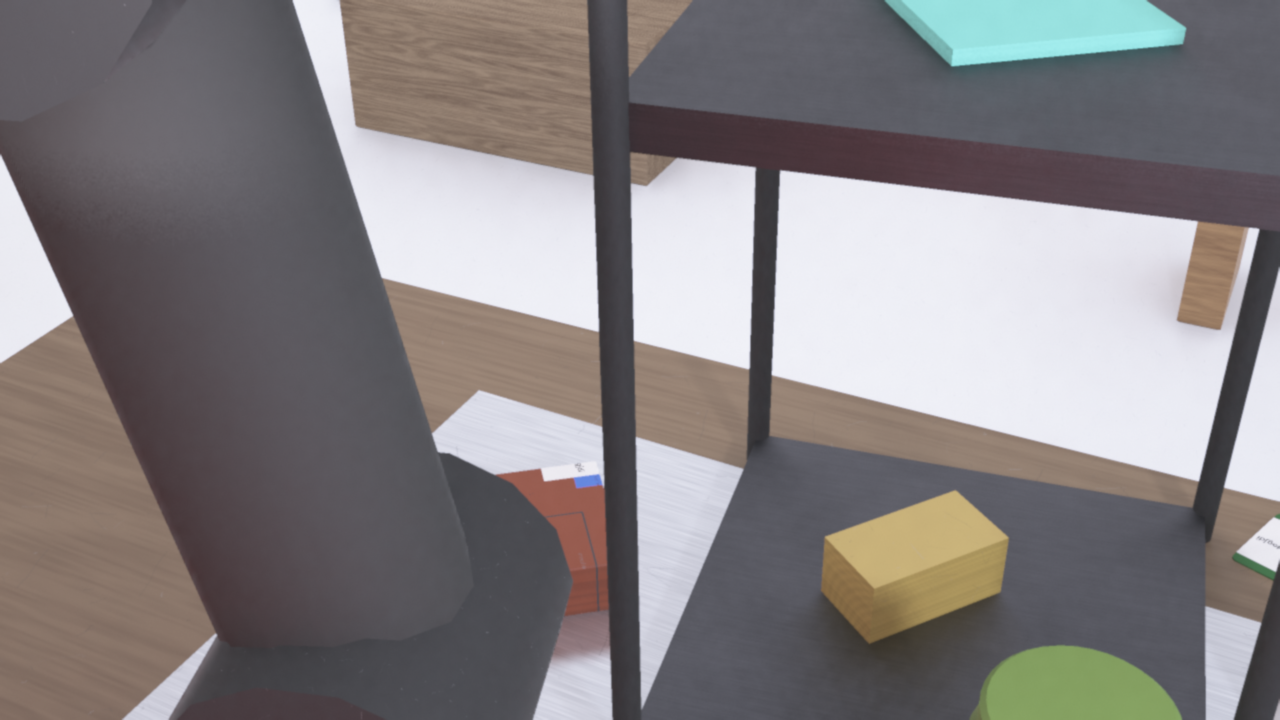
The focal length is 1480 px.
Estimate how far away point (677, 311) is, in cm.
225.5
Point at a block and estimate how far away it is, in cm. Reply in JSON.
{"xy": [913, 565], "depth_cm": 69.3}
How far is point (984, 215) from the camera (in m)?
2.503
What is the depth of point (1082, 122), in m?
0.465
